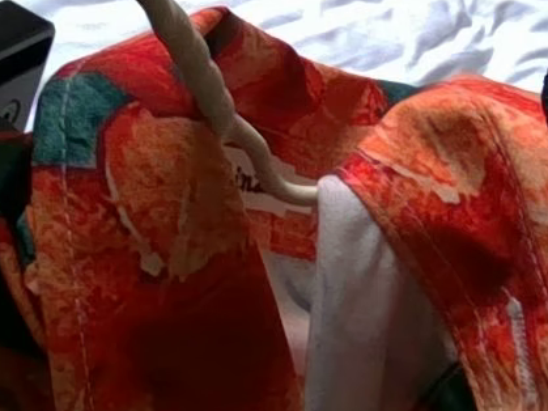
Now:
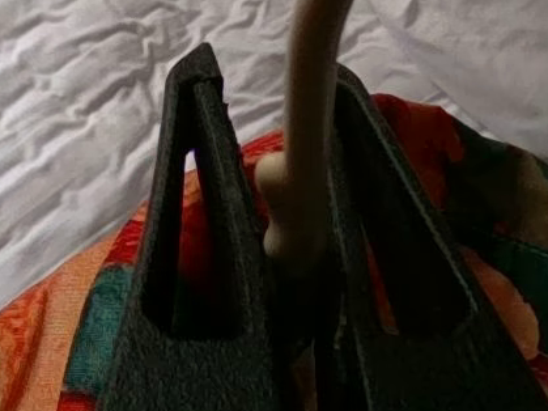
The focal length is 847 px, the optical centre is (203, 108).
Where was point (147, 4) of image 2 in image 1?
out of view
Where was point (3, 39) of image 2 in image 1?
out of view
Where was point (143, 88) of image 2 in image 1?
out of view
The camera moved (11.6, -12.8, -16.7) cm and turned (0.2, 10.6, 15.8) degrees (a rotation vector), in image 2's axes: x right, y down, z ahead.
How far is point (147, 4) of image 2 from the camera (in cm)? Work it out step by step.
In image 1: out of view, so can't triangulate
Depth ≈ 102.9 cm
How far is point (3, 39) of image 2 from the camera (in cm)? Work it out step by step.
In image 1: out of view, so can't triangulate
Depth ≈ 94.9 cm
